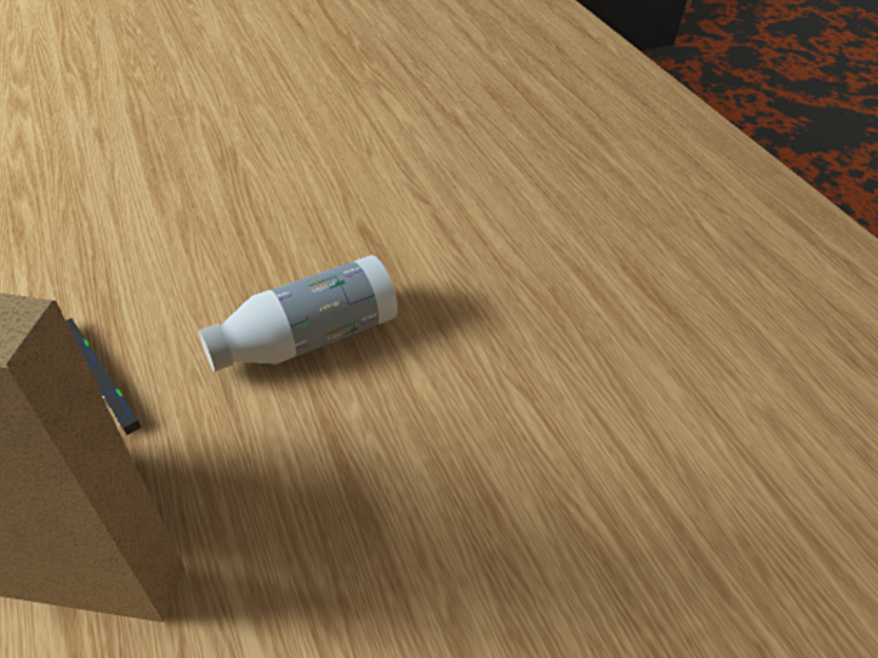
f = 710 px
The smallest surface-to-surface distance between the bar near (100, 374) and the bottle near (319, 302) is 5.4 cm.
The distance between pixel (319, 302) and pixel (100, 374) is 15.3 cm.
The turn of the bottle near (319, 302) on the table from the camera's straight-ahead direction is 56 deg.
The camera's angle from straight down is 41 deg.
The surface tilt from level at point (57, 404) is 90 deg.
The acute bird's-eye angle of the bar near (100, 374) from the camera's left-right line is 50 deg.
